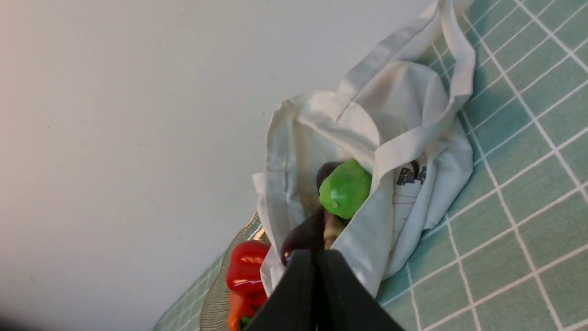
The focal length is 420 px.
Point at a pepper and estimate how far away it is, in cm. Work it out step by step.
Position in the image: (250, 252)
Edges: (245, 300), (249, 240)
Size in pixels = sqrt((249 - 245)**2 + (300 - 240)**2) = 60 px
True size ~ 6.3 cm
Depth = focal length * true size / size in pixels = 420 * 6.3 / 60 = 44.1 cm
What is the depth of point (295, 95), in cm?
55.2
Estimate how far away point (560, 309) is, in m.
0.24
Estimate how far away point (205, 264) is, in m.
0.78
